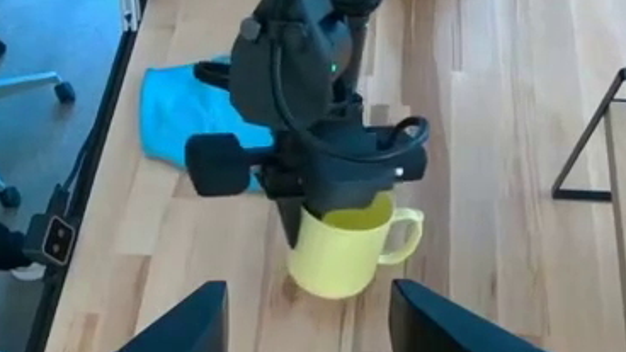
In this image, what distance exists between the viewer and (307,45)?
0.329 m

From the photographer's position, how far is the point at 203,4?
766 millimetres

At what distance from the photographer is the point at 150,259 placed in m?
0.586

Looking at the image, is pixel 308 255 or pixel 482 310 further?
pixel 482 310

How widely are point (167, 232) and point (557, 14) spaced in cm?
52.9

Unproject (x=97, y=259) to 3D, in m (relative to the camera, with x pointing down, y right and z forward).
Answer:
(0.093, -0.241, 0.592)

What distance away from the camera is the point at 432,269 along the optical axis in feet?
1.832

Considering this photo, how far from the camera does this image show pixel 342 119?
38.1 centimetres

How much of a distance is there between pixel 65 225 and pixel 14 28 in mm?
1767

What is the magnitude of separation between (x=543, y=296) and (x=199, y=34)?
0.520 m

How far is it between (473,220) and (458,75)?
185 millimetres

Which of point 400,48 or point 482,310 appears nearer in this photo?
point 482,310

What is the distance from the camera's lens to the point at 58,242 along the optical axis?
0.573 meters

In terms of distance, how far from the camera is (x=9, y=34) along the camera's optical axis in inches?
78.44

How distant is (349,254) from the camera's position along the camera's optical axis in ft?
1.451

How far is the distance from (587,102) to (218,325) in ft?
2.104

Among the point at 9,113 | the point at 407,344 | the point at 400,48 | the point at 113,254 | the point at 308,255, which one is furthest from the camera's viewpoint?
the point at 9,113

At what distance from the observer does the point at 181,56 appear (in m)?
0.722

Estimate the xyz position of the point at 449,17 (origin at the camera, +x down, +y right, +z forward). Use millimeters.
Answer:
(-195, 167, 711)

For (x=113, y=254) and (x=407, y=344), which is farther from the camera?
(x=113, y=254)

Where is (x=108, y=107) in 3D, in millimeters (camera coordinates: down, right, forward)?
(-87, -264, 691)

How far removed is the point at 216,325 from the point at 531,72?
2.134ft

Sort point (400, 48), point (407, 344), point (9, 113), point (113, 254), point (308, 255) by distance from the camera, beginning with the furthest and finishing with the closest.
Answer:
point (9, 113) > point (400, 48) > point (113, 254) > point (308, 255) > point (407, 344)
